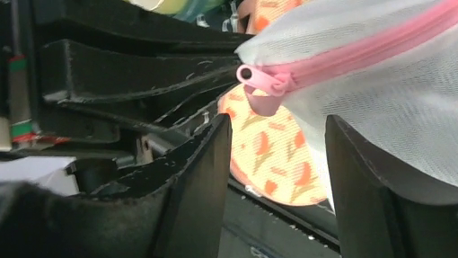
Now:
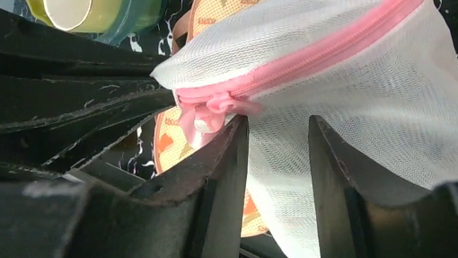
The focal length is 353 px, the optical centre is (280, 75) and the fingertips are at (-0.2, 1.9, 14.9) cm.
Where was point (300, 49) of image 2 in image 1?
[359, 40]
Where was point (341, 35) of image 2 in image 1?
[400, 29]
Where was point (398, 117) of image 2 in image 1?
[455, 114]
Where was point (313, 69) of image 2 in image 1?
[368, 60]
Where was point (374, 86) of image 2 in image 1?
[430, 81]
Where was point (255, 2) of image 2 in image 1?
out of view
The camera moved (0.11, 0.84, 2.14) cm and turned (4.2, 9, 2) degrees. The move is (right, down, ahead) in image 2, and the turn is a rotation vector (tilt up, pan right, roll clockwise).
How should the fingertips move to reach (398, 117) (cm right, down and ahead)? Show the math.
Match in image 1: (455, 114)
Lens distortion: too large to triangulate
Depth by eye: about 16.1 cm
Right of the camera = (x - centre x) * depth / focal length = (398 - 280) * 16.1 / 353 = 5.4 cm
Down from the camera = (y - centre y) * depth / focal length = (117 - 75) * 16.1 / 353 = 1.9 cm
From the fingertips = (right, down, depth) - fingertips = (5.4, 1.9, 16.1) - (-0.2, 1.9, 14.9) = (5.6, 0.0, 1.2) cm
Between the fingers? no
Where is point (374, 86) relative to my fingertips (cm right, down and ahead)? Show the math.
Match in image 1: (430, 81)
Lens distortion: small
With the camera's turn undone = (430, 81) rotated by (-4.2, -9, -2) degrees = (369, 102)
Disparity in y = 102 - 86 = 16 px
Pixels from centre = 102 - 75 = 27 px
Depth = (focal length * move down - pixels from centre * move ahead) / disparity = (353 * 0.84 - 27 * 2.14) / 16 = (296.52 - 57.78) / 16 = 238.74 / 16 = 14.9 cm
Right of the camera = (x - centre x) * depth / focal length = (374 - 280) * 14.9 / 353 = 4.0 cm
Down from the camera = (y - centre y) * depth / focal length = (86 - 75) * 14.9 / 353 = 0.5 cm
From the fingertips = (right, down, depth) - fingertips = (4.0, 0.5, 14.9) - (-0.2, 1.9, 14.9) = (4.2, -1.4, 0.0) cm
Between the fingers? maybe
